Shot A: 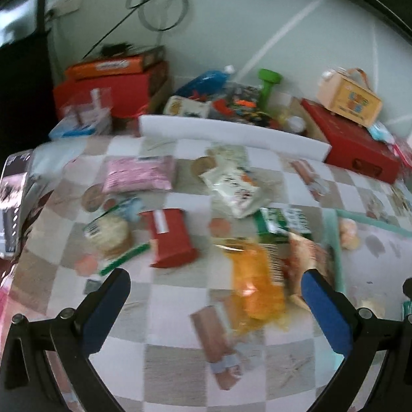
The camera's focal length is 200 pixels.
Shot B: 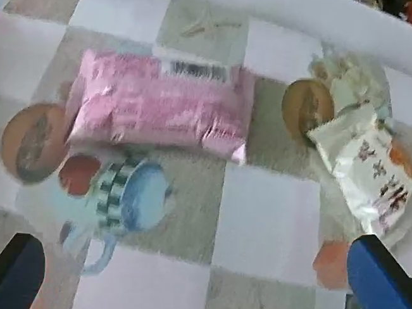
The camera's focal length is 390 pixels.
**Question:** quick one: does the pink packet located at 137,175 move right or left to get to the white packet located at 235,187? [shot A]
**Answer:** Right

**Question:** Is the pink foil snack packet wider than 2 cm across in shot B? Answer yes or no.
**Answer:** Yes

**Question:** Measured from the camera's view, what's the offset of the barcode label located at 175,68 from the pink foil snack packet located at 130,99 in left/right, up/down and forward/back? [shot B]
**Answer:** Right: 2.3 cm, up: 1.8 cm and forward: 1.4 cm

